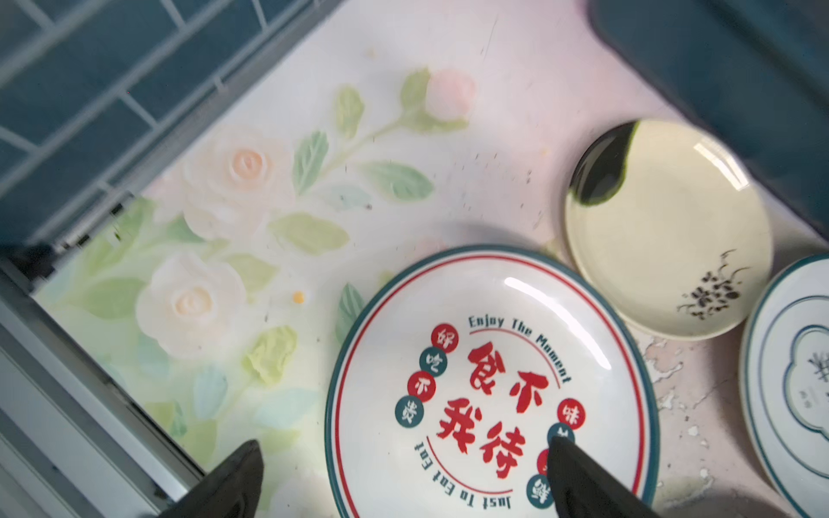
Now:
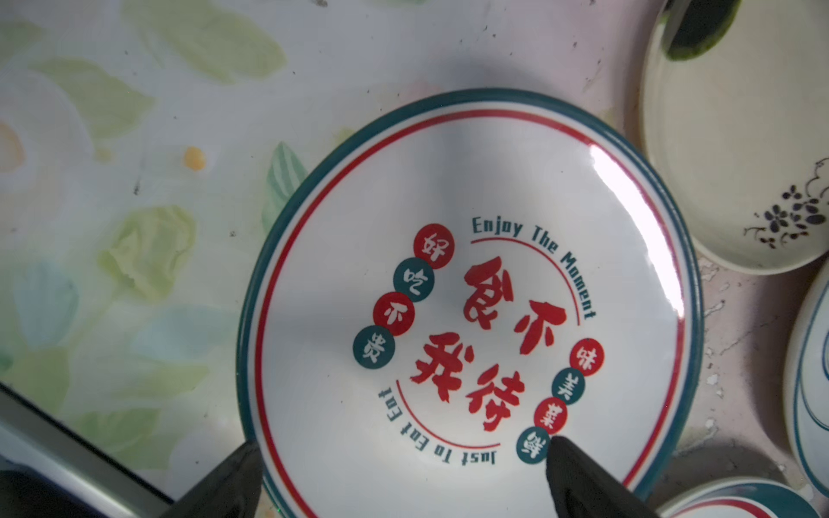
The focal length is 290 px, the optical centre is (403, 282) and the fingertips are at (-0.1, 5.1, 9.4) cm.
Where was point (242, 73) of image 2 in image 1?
[326, 248]
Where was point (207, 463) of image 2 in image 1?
[295, 506]
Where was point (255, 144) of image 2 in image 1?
[332, 286]
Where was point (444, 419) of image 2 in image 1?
[465, 468]
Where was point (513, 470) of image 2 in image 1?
[527, 513]
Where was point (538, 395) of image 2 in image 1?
[537, 446]
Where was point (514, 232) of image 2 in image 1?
[498, 324]
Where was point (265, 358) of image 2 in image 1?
[337, 421]
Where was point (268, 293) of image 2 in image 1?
[343, 376]
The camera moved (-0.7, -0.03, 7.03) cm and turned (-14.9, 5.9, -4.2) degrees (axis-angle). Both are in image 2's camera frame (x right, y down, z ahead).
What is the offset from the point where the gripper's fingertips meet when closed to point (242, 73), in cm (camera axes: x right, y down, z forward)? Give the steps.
Match in image 1: (326, 248)
Lens distortion: small, but non-square pixels can throw off triangulation
Depth by eye ≈ 11.6 cm
Right of the camera ≈ -6.4 cm
Down from the camera ≈ -7.9 cm
From the fingertips = (right, down, depth) − fingertips = (-6.4, -7.9, 11.6) − (-0.1, 5.1, 9.4) = (-6.3, -13.0, 2.2) cm
If I closed now, would that point be between the fingertips? no
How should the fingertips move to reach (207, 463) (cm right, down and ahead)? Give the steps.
Match in image 1: (295, 506)
Lens distortion: small, but non-square pixels can throw off triangulation
Depth by eye ≈ 12.9 cm
Right of the camera ≈ -8.7 cm
Down from the camera ≈ 7.5 cm
From the fingertips = (right, down, depth) − fingertips = (-8.7, 7.5, 12.9) − (-0.1, 5.1, 9.4) = (-8.6, 2.4, 3.5) cm
If I closed now, would that point be between the fingertips? no
